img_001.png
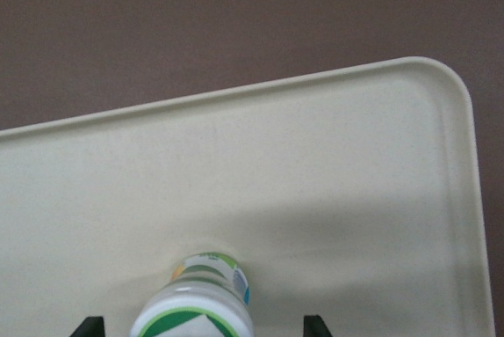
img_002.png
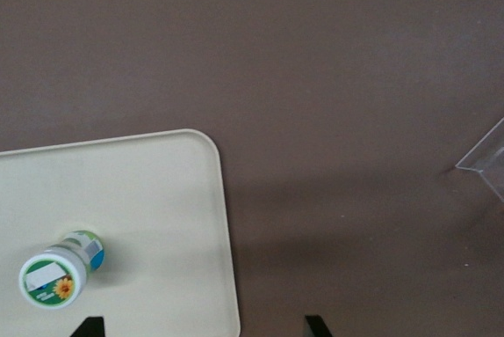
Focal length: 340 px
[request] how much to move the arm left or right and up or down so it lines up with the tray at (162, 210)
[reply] Slide 6.4 centimeters left and 1.5 centimeters up.
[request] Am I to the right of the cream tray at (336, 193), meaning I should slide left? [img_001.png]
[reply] no
